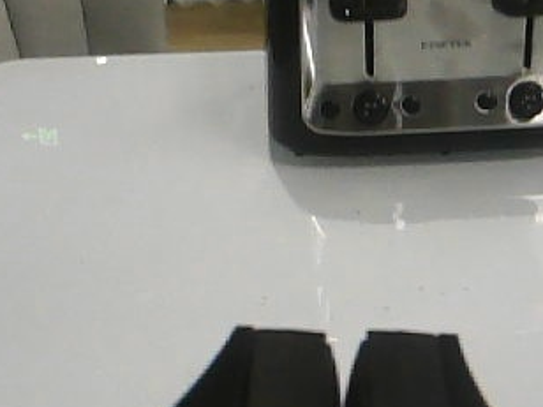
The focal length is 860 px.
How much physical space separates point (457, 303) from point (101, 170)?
1.039 ft

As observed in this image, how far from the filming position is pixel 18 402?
431mm

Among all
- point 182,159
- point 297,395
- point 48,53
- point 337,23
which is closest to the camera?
point 297,395

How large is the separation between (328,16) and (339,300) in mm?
220

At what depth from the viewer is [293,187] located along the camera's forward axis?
0.623m

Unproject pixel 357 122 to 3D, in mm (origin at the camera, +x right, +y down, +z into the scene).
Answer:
(63, -60, 633)

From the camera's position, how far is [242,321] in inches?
18.80

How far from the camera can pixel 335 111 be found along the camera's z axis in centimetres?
63.3

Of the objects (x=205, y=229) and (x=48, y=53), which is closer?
(x=205, y=229)

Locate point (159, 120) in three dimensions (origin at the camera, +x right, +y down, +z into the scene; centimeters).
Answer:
(-9.7, -7.2, 76.2)

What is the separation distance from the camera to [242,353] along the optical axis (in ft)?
0.357

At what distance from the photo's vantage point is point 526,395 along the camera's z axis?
1.315 feet

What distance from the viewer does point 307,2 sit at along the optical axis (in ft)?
1.978

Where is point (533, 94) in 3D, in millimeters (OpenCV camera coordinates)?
(192, -80, 621)

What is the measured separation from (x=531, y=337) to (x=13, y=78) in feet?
2.046

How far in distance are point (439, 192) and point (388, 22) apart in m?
0.126

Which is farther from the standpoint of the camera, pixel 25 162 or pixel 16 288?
pixel 25 162

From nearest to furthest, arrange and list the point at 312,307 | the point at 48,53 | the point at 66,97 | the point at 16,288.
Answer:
the point at 312,307 → the point at 16,288 → the point at 66,97 → the point at 48,53

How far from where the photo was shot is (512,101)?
622mm

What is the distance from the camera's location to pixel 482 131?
628 millimetres

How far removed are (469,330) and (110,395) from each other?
0.610 feet

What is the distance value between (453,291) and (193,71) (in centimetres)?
46.5

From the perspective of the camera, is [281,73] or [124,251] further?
[281,73]
